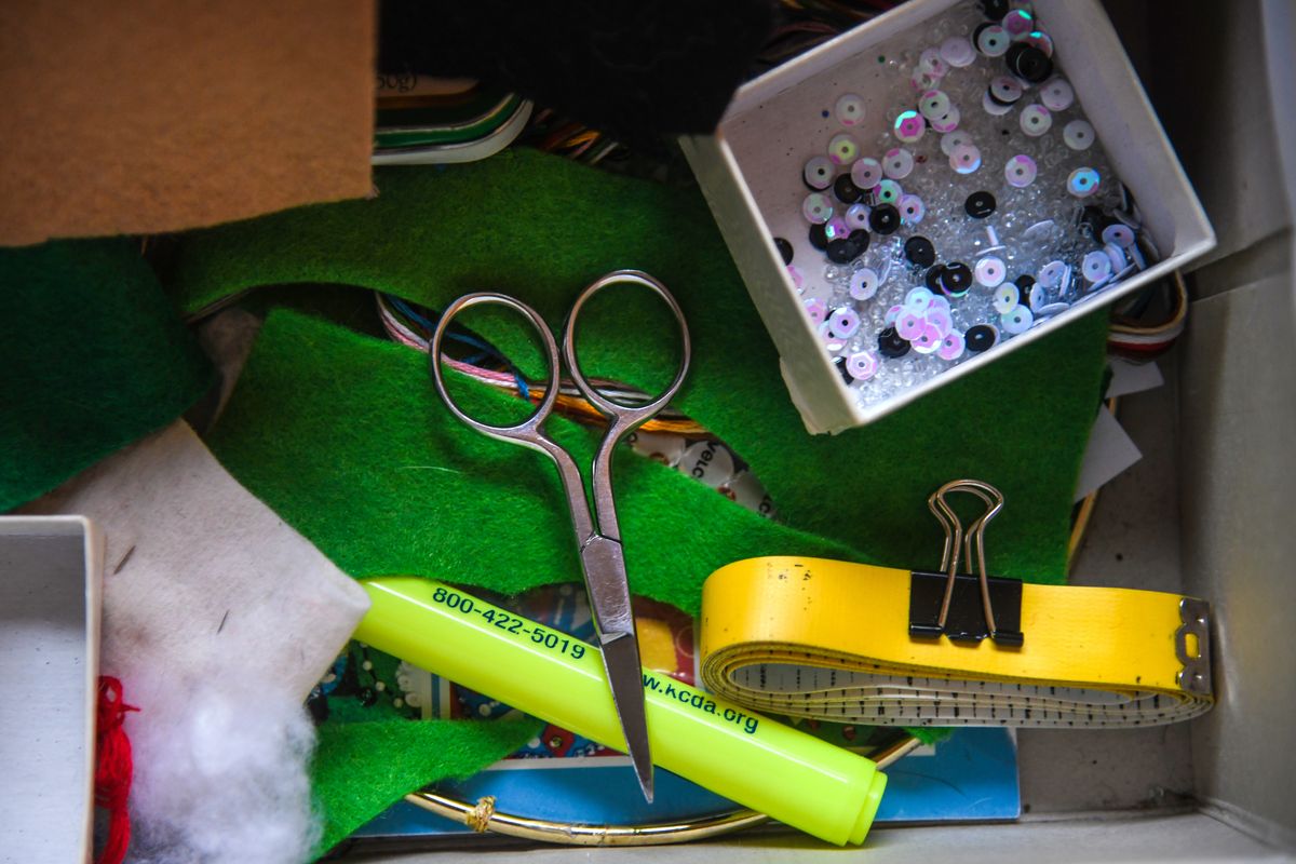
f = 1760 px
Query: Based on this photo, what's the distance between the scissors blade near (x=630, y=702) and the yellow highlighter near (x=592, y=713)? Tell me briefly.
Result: From the scissors blade near (x=630, y=702) to the yellow highlighter near (x=592, y=713) it is 0.8 cm.
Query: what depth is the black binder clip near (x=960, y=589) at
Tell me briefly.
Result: The distance between the lens and the black binder clip near (x=960, y=589) is 31.3 cm.
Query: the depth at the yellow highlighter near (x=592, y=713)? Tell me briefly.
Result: Relative to the camera, the yellow highlighter near (x=592, y=713) sits at a depth of 31.5 cm.
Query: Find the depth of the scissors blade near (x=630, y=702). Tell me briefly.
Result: The camera sees the scissors blade near (x=630, y=702) at a depth of 31.1 cm.
